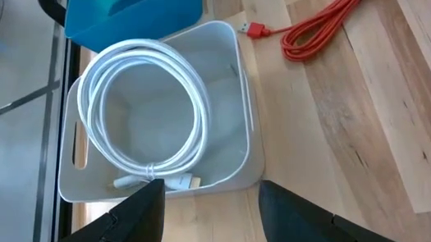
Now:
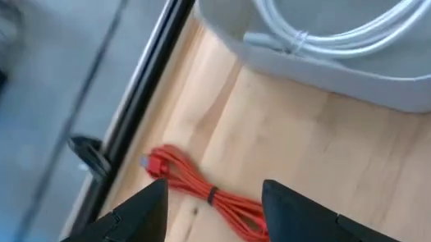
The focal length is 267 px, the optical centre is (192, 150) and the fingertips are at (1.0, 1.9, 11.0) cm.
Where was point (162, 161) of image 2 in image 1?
out of view
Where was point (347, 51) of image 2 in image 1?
[184, 165]
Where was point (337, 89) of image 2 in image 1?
[194, 193]
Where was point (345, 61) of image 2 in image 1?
[190, 171]
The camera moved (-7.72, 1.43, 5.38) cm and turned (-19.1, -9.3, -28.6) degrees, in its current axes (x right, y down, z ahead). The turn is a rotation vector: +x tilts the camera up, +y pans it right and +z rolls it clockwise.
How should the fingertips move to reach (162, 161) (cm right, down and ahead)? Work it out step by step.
Match in image 1: out of view, so can't triangulate
Depth by eye ≈ 30.1 cm
Right of the camera = (x − centre x) × depth / focal length = (162 − 192) × 30.1 / 267 = -3.4 cm
Down from the camera = (y − centre y) × depth / focal length = (161 − 150) × 30.1 / 267 = 1.2 cm
From the fingertips = (right, down, depth) − fingertips = (-3.4, 1.2, 30.1) − (1.0, 1.9, 11.0) = (-4.4, -0.7, 19.1) cm
Between the fingers? no
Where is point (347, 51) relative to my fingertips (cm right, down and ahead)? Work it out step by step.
Match in image 1: (184, 165)
Lens distortion: small
Without the rotation = (184, 165) rotated by (19.1, 9.3, 28.6) degrees = (243, 83)
Disparity in x = 243 − 347 = -104 px
Pixels from centre = 243 − 192 = 51 px
Depth = (focal length × move right − pixels from centre × move ahead) / disparity = (267 × (-7.72) − 51 × 5.38) / (-104) = (-2061.24 − 274.38) / (-104) = -2335.62 / (-104) = 22.5 cm
Right of the camera ≈ 13.3 cm
Down from the camera ≈ -8.4 cm
From the fingertips = (right, down, depth) − fingertips = (13.3, -8.4, 22.5) − (1.0, 1.9, 11.0) = (12.3, -10.3, 11.5) cm
Between the fingers? no
